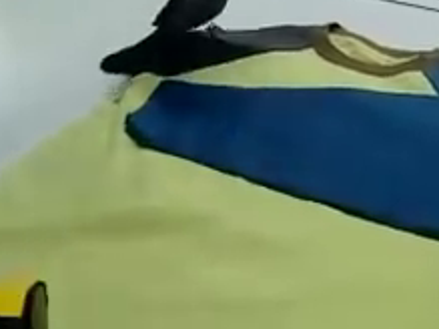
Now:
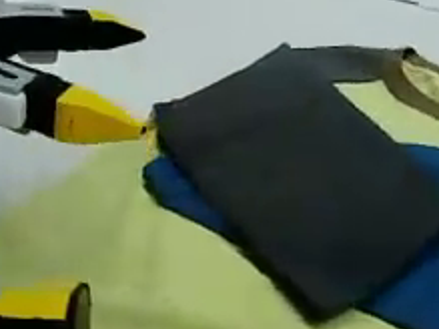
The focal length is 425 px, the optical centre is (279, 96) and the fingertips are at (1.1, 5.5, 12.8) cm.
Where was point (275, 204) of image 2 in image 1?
[233, 136]
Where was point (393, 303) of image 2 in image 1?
[330, 193]
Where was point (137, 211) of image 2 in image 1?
[121, 149]
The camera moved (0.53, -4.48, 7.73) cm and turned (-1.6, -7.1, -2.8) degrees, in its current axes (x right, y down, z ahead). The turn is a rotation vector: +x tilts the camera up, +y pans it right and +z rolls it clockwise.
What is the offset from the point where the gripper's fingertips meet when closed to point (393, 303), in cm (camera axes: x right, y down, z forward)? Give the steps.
Match in image 1: (330, 193)
Lens distortion: too large to triangulate
Depth ≈ 18.4 cm
Right of the camera ≈ 5.6 cm
Down from the camera ≈ 10.1 cm
Offset = (right, down, depth) − fingertips = (5.6, 10.1, 18.4) − (1.1, 5.5, 12.8) = (4.5, 4.6, 5.6) cm
Between the fingers? no
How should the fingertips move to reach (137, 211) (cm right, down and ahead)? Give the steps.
Match in image 1: (121, 149)
Lens distortion: large, but it mostly cancels out here
Corrected for the turn = (121, 149) rotated by (1.6, 7.1, 2.8) degrees = (177, 129)
Disparity in y = 129 − 211 = -82 px
Pixels from centre = 129 − 96 = 33 px
Depth = (focal length × move down − pixels from centre × move ahead) ÷ disparity = (425 × (-4.48) − 33 × 7.73) ÷ (-82) = (-1904 − 255.09) ÷ (-82) = -2159.09 ÷ (-82) = 26.3 cm
Right of the camera ≈ -9.4 cm
Down from the camera ≈ 7.6 cm
Offset = (right, down, depth) − fingertips = (-9.4, 7.6, 26.3) − (1.1, 5.5, 12.8) = (-10.5, 2.1, 13.5) cm
Between the fingers? no
